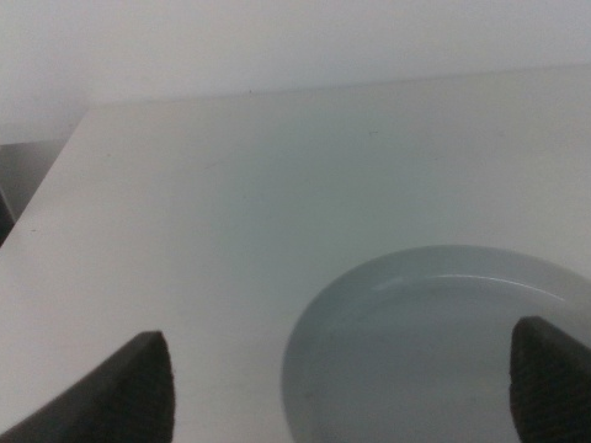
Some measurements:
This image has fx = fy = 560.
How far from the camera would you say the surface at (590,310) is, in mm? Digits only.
301
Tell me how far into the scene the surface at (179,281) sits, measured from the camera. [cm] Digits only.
36.4
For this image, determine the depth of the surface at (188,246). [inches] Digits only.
15.5
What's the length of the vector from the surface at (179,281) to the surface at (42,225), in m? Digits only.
0.139
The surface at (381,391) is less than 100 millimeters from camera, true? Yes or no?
No.
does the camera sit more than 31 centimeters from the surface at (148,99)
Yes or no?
Yes.
